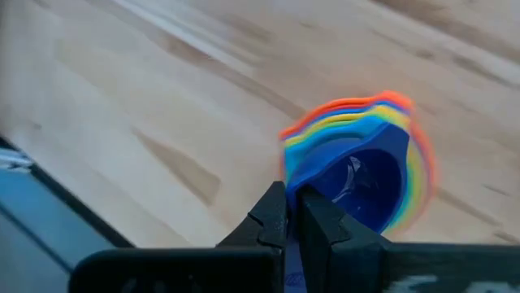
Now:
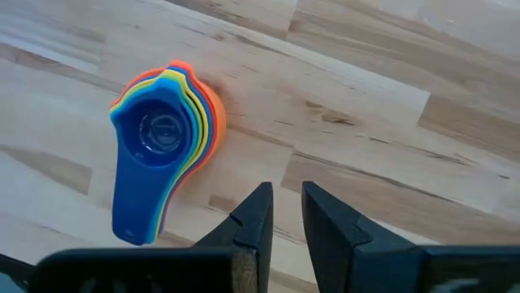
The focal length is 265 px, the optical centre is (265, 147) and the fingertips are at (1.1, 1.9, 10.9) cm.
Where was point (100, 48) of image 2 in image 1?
[260, 47]
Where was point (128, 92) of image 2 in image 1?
[317, 124]
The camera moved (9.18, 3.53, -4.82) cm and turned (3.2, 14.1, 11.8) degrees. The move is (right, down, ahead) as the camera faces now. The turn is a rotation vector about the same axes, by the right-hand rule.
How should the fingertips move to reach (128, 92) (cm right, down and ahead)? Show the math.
Match in image 1: (317, 124)
Lens distortion: small
Without the rotation = (317, 124) rotated by (-3.2, -14.1, -11.8) degrees = (247, 136)
Shift in x = 247 - 128 = 119 px
Pixels from centre = 247 - 265 = -18 px
Depth = (focal length * move right - pixels from centre * move ahead) / shift = (265 * 9.18 - (-18) * (-4.82)) / 119 = (2432.7 - 86.76) / 119 = 2345.94 / 119 = 19.7 cm
Right of the camera = (x - centre x) * depth / focal length = (128 - 265) * 19.7 / 265 = -10.2 cm
Down from the camera = (y - centre y) * depth / focal length = (92 - 147) * 19.7 / 265 = -4.1 cm
From the fingertips = (right, down, depth) - fingertips = (-10.2, -4.1, 19.7) - (1.1, 1.9, 10.9) = (-11.3, -6.0, 8.8) cm
Is that point where the fingertips would close? no
